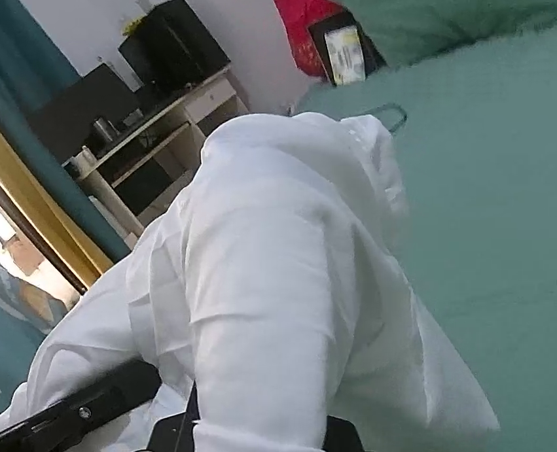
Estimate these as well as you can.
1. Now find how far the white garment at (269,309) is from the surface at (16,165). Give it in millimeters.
About 1564 millimeters, straight-line.
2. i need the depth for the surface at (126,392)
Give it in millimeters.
Close to 147 millimeters.
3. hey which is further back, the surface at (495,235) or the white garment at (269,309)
The surface at (495,235) is the farther one.
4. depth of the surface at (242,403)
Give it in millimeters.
Maybe 77 millimeters.
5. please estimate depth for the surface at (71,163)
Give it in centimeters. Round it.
Its depth is about 144 centimeters.
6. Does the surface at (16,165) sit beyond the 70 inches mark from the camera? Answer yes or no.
no
